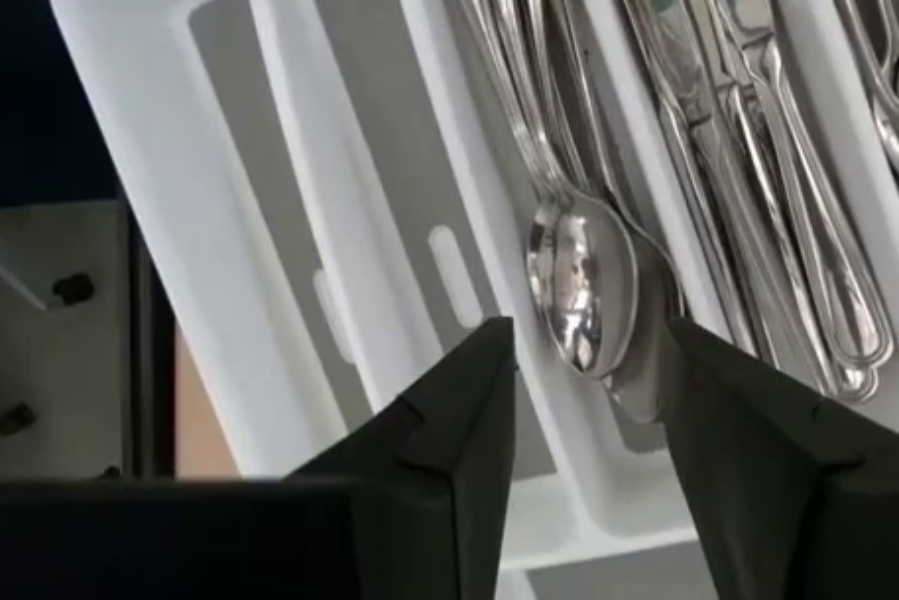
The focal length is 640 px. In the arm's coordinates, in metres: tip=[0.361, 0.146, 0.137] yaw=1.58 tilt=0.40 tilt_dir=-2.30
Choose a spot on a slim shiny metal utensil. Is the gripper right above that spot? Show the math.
Slim shiny metal utensil: pixel (579, 256)
Where the gripper would land: (656, 278)
Gap right in the image ≈ -0.024 m
Gap up in the image ≈ 0.006 m
Image right, in the arm's axes = (cos(yaw), sin(yaw)) = (cos(1.58), sin(1.58)) = (-0.009, 1.000)
Image up, in the arm's axes = (-sin(yaw), cos(yaw)) = (-1.000, -0.009)
Move = gap right · image right + gap up · image up = -0.024 · (-0.009, 1.000) + 0.006 · (-1.000, -0.009) = (-0.006, -0.024) m
Goal = tip + move = (0.361, 0.146) + (-0.006, -0.024) = (0.355, 0.122) m
Distance to move = √((-0.006)² + (-0.024)²) = 0.025 m
Lined up (within 0.02 m)? 0.025 ≥ 0.02, so no
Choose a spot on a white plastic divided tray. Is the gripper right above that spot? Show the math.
White plastic divided tray: pixel (268, 50)
Where the gripper would land: (656, 278)
Gap right in the image ≈ -0.147 m
Gap up in the image ≈ 0.080 m
Image right, in the arm's axes = (cos(yaw), sin(yaw)) = (cos(1.58), sin(1.58)) = (-0.009, 1.000)
Image up, in the arm's axes = (-sin(yaw), cos(yaw)) = (-1.000, -0.009)
Move = gap right · image right + gap up · image up = -0.147 · (-0.009, 1.000) + 0.080 · (-1.000, -0.009) = (-0.079, -0.148) m
Goal = tip + move = (0.361, 0.146) + (-0.079, -0.148) = (0.282, -0.002) m
Distance to move = √((-0.079)² + (-0.148)²) = 0.168 m
Lined up (within 0.02 m)? 0.168 ≥ 0.02, so no
